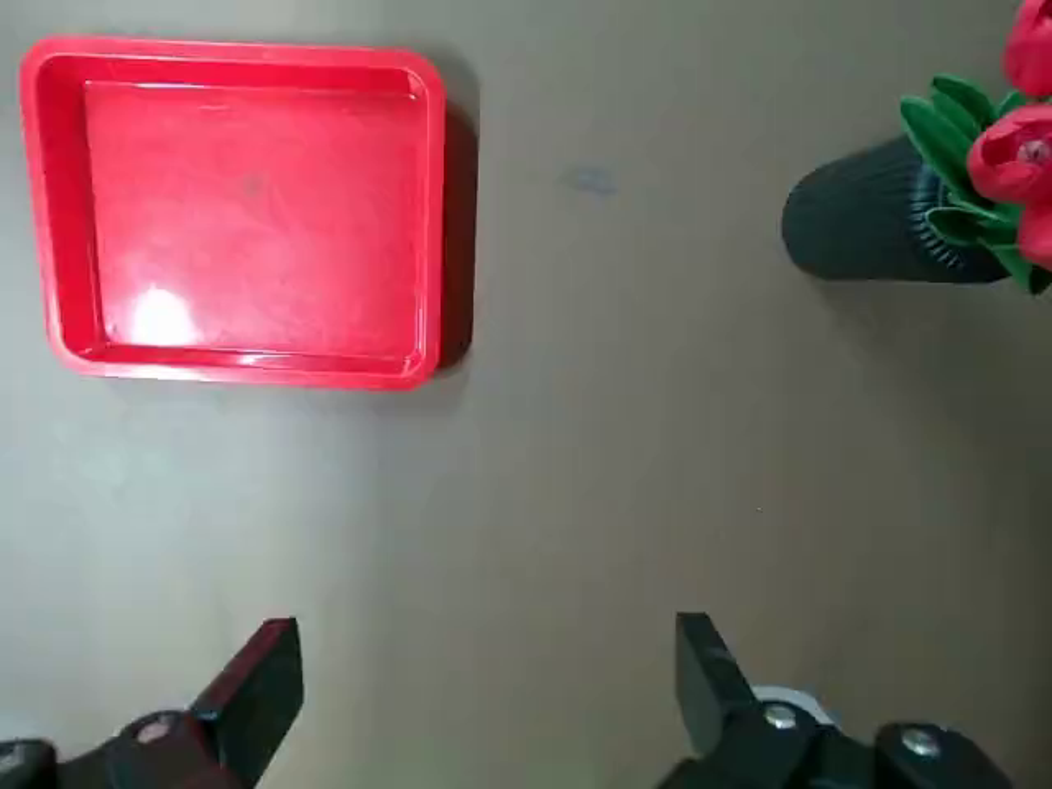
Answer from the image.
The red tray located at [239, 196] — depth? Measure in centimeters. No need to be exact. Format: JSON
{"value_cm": 53}
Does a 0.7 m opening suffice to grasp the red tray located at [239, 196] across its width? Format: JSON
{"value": true}
